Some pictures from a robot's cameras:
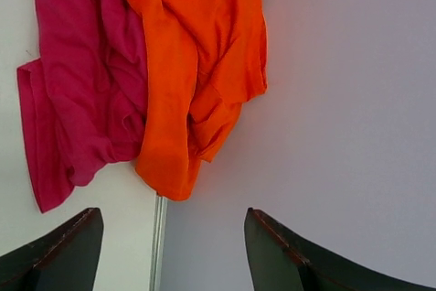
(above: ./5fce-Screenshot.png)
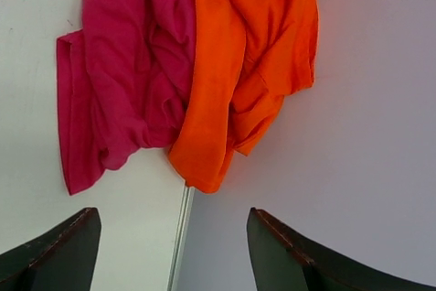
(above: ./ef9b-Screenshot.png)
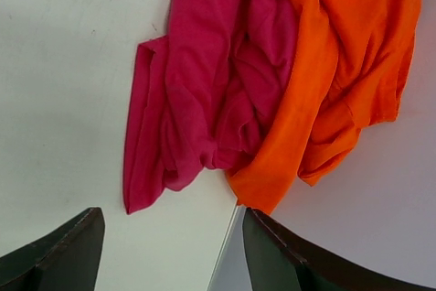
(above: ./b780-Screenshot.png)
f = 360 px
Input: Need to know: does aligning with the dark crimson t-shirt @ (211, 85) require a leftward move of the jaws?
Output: nope
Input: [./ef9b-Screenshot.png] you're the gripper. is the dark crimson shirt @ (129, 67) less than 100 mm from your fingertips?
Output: nope
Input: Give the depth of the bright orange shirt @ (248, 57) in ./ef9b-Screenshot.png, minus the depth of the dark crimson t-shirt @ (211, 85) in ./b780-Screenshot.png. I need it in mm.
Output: 59 mm
